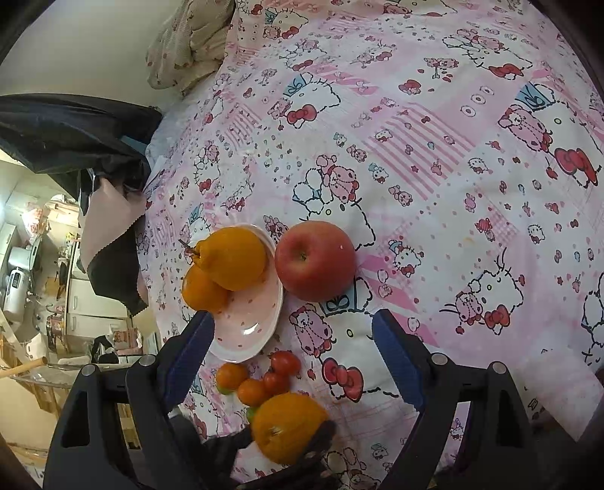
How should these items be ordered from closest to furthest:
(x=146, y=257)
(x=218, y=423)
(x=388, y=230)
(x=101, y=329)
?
(x=388, y=230), (x=218, y=423), (x=146, y=257), (x=101, y=329)

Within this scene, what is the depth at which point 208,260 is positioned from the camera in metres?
0.252

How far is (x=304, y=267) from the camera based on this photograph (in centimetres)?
20.7

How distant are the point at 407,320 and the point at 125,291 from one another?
27.93 inches

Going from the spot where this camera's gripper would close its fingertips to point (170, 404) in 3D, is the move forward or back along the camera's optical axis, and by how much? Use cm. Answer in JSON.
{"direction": "back", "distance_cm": 7.1}

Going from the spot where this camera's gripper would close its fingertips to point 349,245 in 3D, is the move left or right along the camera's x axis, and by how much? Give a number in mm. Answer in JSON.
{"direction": "right", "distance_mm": 53}

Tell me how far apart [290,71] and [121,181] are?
2.195 ft

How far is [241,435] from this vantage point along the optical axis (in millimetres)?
180

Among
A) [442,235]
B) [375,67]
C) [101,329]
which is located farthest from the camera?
[101,329]

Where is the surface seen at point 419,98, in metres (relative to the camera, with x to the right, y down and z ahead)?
(0.147, -0.176, 0.196)

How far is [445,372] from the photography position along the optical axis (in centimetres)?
6.1

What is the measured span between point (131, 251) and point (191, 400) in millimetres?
442

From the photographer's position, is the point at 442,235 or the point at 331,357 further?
the point at 331,357

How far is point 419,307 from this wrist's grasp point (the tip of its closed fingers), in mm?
123

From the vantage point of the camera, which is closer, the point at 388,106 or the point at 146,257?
the point at 388,106

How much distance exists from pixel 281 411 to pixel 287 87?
1.568 ft

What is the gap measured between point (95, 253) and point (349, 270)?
0.619 metres

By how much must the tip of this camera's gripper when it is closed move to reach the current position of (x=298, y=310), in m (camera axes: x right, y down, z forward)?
(0.005, 0.034, 0.138)

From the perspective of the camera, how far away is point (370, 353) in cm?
20.1

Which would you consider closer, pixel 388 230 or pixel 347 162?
pixel 388 230

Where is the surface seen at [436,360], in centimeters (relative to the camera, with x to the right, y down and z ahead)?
(5.4, 4.1, 6.8)

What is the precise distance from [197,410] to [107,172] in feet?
2.562

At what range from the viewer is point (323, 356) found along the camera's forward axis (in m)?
0.236

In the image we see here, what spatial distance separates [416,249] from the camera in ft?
0.632

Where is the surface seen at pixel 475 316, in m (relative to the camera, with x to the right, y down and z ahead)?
(0.154, 0.055, 0.144)

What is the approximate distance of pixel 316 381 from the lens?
23.1 centimetres

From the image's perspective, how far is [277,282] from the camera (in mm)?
292
